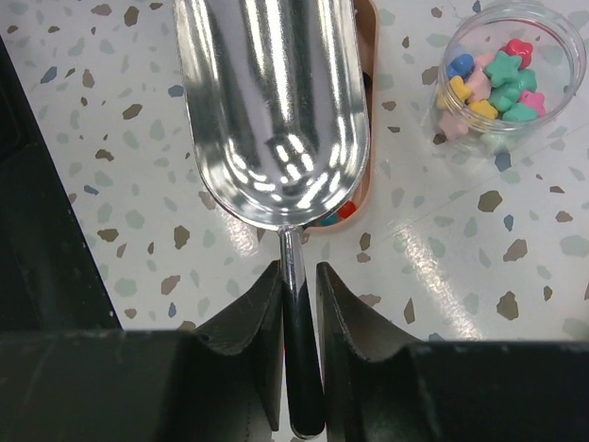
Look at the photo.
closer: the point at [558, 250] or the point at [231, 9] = The point at [231, 9]
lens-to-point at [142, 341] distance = 1.4 inches
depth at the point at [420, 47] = 11.9 inches
